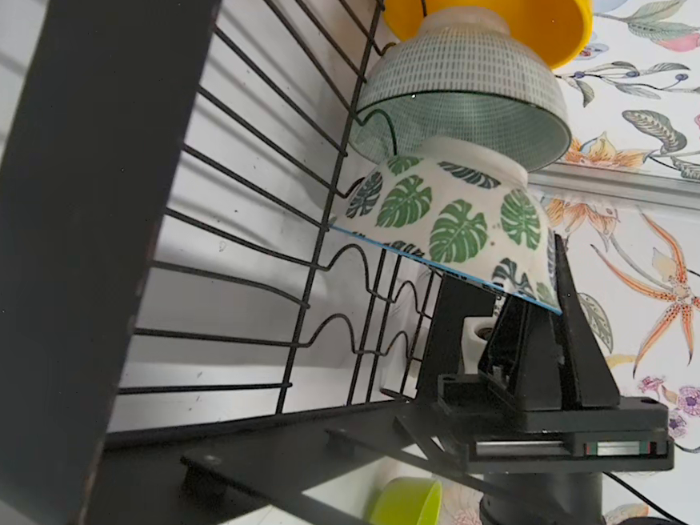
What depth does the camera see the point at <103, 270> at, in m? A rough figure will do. Somewhere near 0.10 metres.
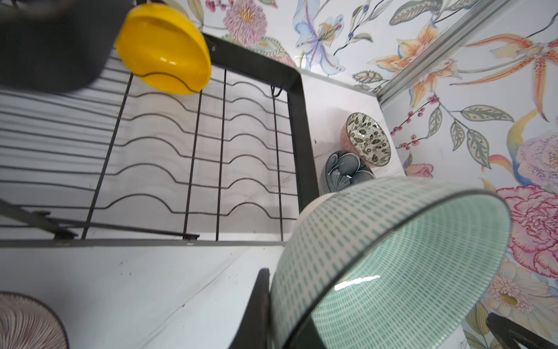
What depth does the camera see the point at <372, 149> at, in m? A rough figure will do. Somewhere near 0.45 metres.
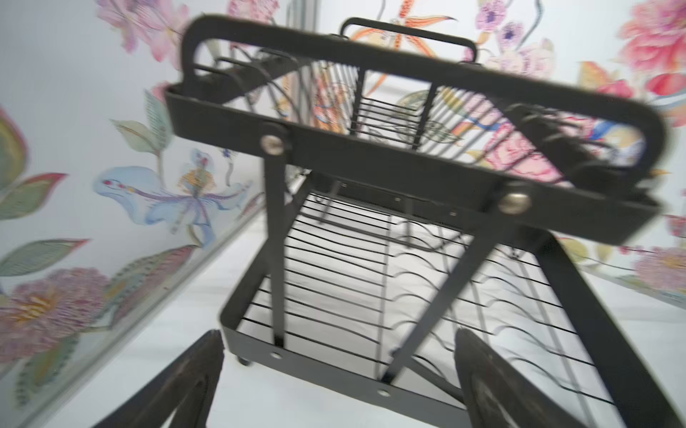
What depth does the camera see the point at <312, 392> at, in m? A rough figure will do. Somewhere near 0.24 metres.
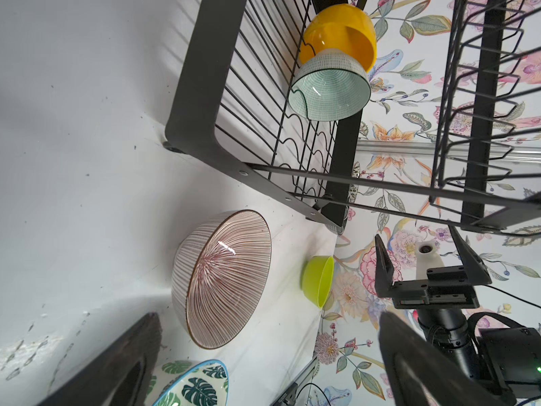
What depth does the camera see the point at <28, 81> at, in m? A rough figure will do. Somewhere near 0.12 metres.
